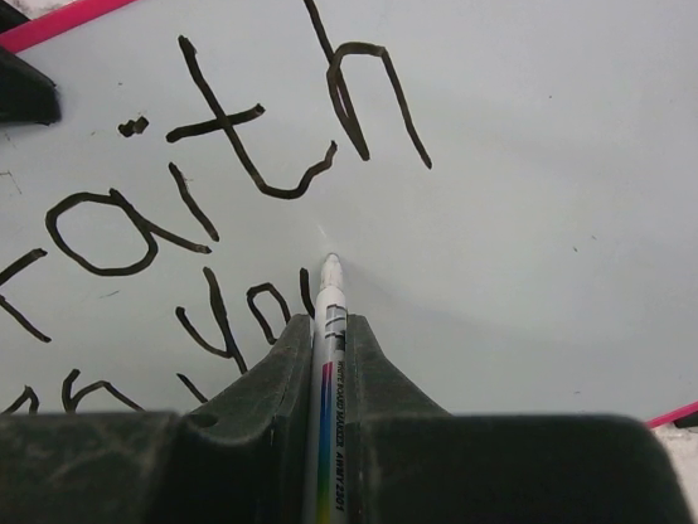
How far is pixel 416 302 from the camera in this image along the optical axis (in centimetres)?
20.6

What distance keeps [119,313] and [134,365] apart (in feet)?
0.084

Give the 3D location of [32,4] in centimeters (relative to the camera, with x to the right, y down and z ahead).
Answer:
(-32.3, -26.3, 50.3)

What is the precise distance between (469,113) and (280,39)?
6.9 centimetres

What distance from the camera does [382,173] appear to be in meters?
0.180

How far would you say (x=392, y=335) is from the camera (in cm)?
21.2

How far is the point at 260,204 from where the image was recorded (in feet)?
0.586

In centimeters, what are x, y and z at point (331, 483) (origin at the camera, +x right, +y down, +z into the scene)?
(-0.3, 4.2, 9.3)

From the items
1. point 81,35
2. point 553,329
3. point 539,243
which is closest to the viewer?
point 81,35

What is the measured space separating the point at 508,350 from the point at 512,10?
140 millimetres

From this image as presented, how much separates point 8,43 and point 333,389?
0.139 m

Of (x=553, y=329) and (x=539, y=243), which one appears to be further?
(x=553, y=329)

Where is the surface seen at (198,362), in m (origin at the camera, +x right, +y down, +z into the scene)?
(-0.062, 0.041, 0.204)

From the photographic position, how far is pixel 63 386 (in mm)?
201

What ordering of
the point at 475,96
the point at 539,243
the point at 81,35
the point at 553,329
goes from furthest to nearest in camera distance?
the point at 553,329, the point at 539,243, the point at 475,96, the point at 81,35

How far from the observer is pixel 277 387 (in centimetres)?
9.1

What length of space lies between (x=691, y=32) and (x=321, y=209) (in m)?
0.146

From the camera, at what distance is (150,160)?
0.166m

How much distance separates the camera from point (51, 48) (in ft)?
0.486

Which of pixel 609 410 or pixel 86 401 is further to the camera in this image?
pixel 609 410

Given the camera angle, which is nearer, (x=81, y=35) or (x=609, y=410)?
(x=81, y=35)

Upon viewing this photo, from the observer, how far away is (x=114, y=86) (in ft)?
0.508

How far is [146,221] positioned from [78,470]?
15.5 centimetres
